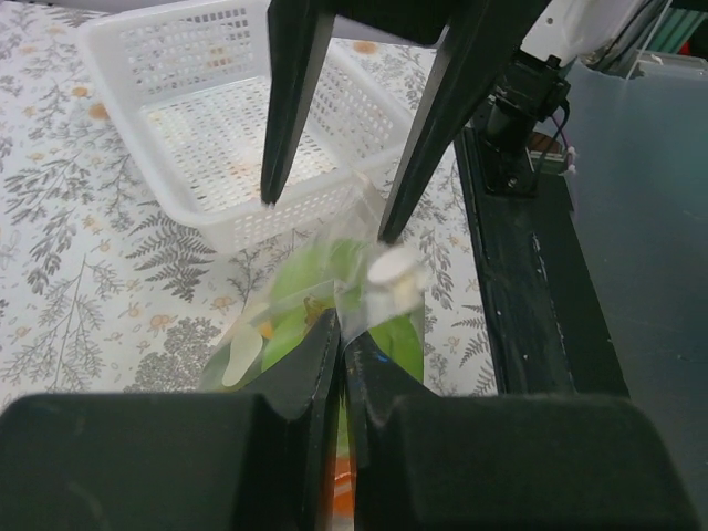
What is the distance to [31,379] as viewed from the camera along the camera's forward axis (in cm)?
36.6

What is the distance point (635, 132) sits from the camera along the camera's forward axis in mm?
662

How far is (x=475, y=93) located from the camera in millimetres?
110

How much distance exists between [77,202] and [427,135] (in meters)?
0.482

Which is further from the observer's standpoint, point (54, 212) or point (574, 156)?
point (574, 156)

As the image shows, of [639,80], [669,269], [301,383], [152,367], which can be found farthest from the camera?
[639,80]

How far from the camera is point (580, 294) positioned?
0.475 m

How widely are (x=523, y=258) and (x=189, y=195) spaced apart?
0.390 meters

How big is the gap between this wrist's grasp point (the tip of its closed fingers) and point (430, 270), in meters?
0.337

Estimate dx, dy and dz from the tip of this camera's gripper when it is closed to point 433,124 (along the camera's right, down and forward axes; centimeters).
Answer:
(2.4, -5.6, -3.5)

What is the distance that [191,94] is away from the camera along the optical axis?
597mm

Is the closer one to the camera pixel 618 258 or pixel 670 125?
pixel 618 258

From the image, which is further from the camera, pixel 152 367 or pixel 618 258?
pixel 618 258

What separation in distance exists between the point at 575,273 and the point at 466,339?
0.167 metres

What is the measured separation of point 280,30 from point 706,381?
0.531m

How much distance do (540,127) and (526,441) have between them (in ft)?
2.309

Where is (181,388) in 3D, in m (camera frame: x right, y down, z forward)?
(-0.142, 0.103, 0.375)

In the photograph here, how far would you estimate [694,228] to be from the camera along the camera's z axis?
1.825 feet

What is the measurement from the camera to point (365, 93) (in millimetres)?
484

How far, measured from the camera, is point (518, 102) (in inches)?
20.04

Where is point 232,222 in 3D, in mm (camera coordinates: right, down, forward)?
(-99, -41, 383)

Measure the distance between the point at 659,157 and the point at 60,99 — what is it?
84.7 centimetres

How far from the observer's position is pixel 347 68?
1.624 ft

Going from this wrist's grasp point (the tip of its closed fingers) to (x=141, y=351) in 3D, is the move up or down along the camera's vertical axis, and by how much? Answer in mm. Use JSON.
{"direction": "down", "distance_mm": 56}

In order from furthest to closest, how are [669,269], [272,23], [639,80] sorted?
[639,80], [669,269], [272,23]

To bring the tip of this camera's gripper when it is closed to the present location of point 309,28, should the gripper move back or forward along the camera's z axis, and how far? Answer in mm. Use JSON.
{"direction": "back", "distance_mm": 41}

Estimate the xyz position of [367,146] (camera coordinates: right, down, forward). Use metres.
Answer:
(0.027, -0.145, 0.512)
